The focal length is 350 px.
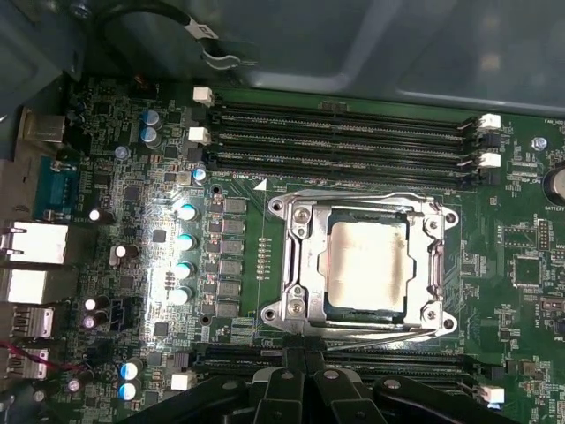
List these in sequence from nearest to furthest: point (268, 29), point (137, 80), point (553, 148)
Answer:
point (268, 29) < point (137, 80) < point (553, 148)

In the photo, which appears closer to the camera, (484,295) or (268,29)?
(268,29)

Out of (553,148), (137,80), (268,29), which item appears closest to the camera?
(268,29)

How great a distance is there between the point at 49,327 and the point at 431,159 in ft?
0.68

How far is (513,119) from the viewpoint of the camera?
200mm

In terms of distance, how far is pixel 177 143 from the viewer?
18.6cm

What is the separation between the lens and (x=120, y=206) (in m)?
0.18

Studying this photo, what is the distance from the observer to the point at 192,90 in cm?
19.0

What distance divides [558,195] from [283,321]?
0.17 meters

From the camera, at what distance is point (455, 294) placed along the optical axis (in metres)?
0.19

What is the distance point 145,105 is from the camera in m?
0.19

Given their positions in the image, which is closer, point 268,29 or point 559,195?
point 268,29

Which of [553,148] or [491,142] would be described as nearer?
[491,142]

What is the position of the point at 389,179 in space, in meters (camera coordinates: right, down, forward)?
(0.058, -0.020, 0.189)

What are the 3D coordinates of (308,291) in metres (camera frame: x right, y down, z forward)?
(0.013, 0.037, 0.175)

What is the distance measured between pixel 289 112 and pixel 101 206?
0.360ft

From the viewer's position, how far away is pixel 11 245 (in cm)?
14.6

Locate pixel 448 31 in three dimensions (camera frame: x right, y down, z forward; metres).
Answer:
(0.066, -0.073, 0.137)

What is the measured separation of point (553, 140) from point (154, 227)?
23.0cm

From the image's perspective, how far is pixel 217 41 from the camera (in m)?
0.16

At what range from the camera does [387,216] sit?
184mm

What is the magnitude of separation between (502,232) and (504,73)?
84 mm

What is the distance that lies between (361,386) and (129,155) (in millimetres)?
154
